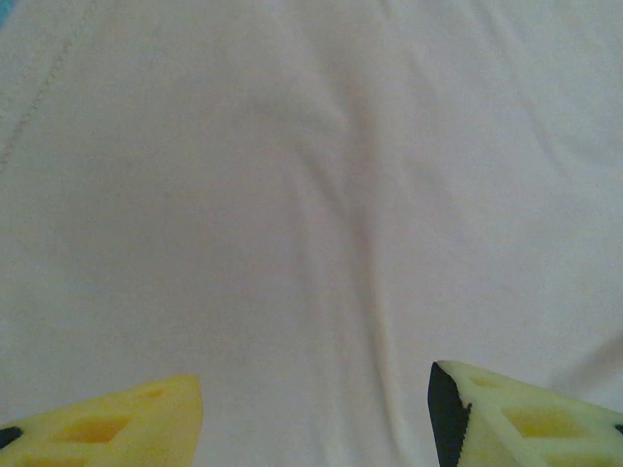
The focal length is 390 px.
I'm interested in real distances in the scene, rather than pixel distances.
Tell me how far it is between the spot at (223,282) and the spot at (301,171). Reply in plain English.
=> I'd say 49 millimeters.
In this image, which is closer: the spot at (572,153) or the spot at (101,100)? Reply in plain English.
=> The spot at (101,100) is nearer.
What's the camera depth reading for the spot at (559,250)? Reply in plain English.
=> Somewhere near 182 millimeters.
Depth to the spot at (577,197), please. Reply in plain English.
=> 180 millimeters from the camera.
